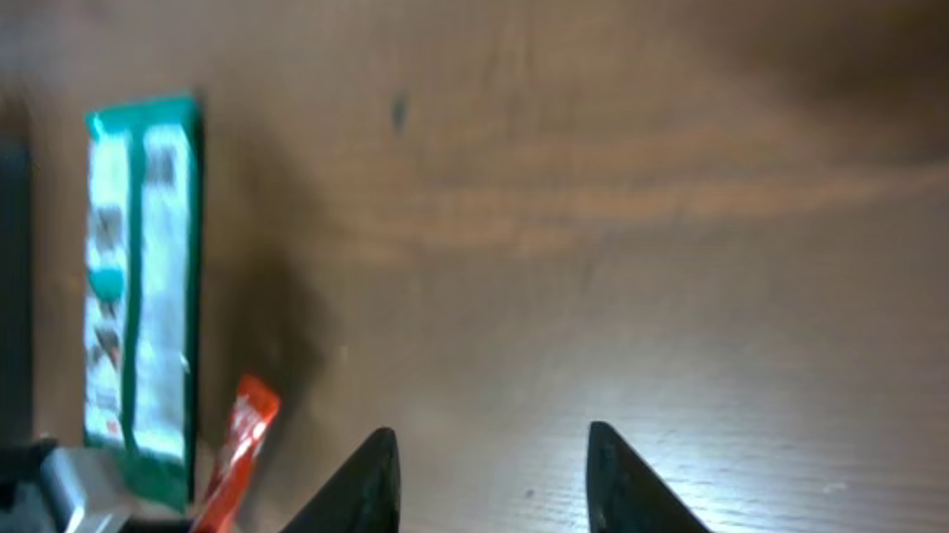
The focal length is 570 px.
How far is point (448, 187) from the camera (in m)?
0.306
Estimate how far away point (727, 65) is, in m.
0.238
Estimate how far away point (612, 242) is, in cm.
26.1
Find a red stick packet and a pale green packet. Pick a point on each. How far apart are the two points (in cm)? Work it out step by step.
Red stick packet: pixel (256, 401), depth: about 35.1 cm
Pale green packet: pixel (144, 173), depth: about 42.2 cm
Gap across the image: about 19.0 cm
Depth gap = 42.2 - 35.1 = 7.1 cm
Distance = sqrt(gap across the image^2 + depth gap^2) = sqrt(19.0^2 + 7.1^2) = 20.3 cm
